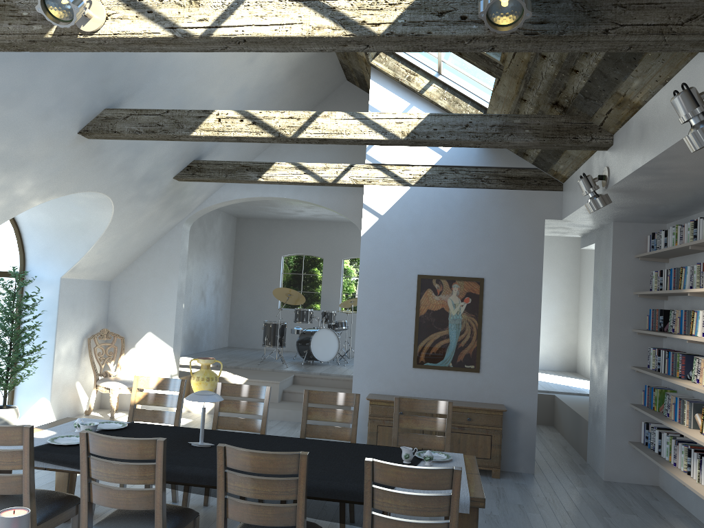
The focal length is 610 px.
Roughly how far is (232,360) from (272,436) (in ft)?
22.6

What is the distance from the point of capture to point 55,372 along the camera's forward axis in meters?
7.60

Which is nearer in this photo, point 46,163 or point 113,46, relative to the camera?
point 113,46

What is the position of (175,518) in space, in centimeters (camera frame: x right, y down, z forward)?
(-98, 142, 340)

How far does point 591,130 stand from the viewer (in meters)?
4.82

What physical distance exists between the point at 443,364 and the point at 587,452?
214 cm

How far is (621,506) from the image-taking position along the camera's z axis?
18.5ft

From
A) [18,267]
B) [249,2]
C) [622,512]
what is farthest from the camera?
[18,267]

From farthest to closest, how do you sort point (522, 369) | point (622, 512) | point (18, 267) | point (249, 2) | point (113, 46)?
point (18, 267) > point (522, 369) > point (622, 512) > point (113, 46) > point (249, 2)

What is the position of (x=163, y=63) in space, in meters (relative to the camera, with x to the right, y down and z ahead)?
(-1.69, -1.79, 5.45)

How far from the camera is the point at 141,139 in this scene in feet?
18.1

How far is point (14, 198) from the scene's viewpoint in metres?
5.62

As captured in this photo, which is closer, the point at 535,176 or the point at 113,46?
the point at 113,46

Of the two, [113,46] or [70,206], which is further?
[70,206]

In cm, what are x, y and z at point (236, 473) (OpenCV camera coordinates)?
(-58, 105, 305)

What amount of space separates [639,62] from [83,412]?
25.5ft

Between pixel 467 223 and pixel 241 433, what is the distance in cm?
361

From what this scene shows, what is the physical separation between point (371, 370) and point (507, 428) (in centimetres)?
160

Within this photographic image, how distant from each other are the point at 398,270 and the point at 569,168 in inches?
83.1

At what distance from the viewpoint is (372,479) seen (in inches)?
116

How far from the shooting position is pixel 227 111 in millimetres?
5258

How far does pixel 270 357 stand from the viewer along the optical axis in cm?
1196

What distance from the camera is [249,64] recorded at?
6.43 meters
